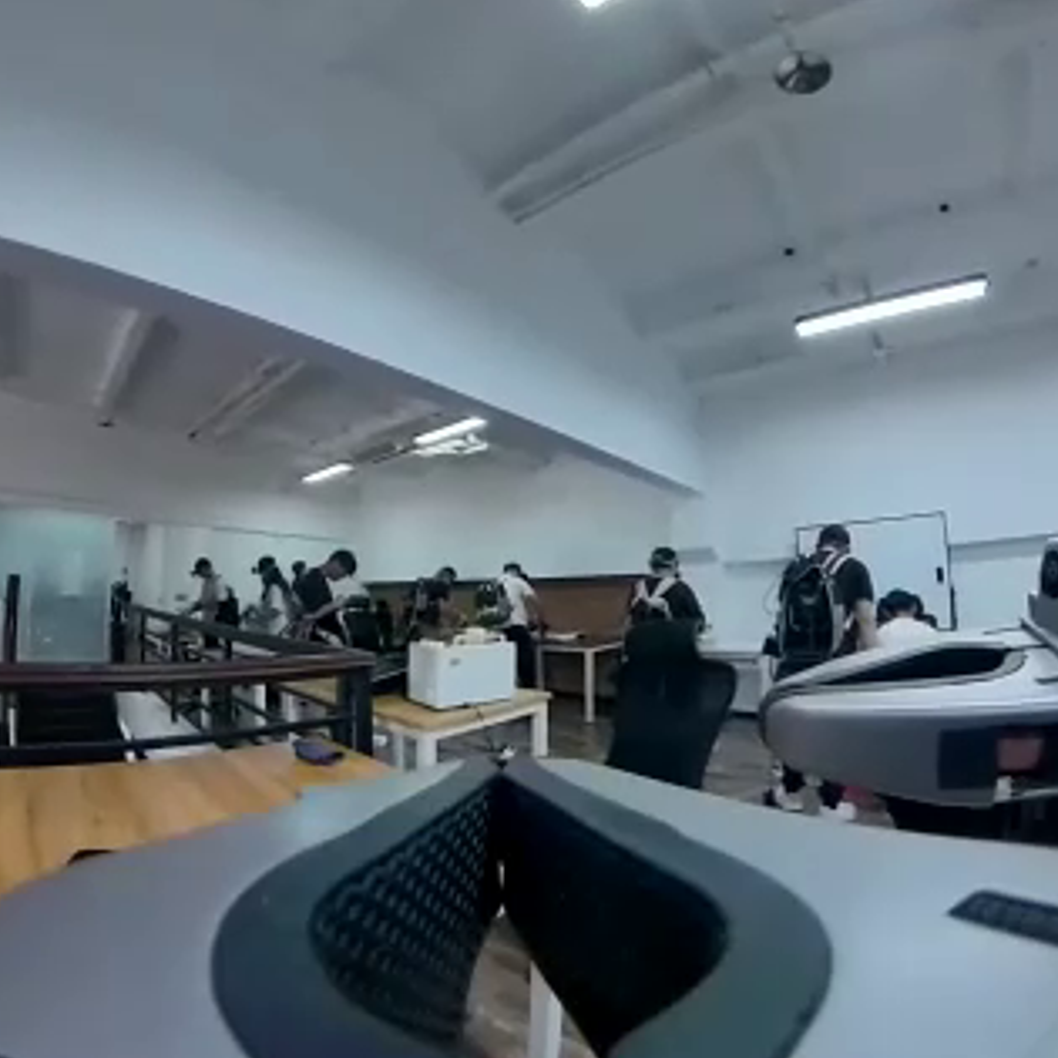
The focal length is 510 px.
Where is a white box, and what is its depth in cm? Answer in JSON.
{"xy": [451, 676], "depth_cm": 202.2}
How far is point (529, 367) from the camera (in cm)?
268.2
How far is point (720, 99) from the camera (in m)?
1.884
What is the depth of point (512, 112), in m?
2.237
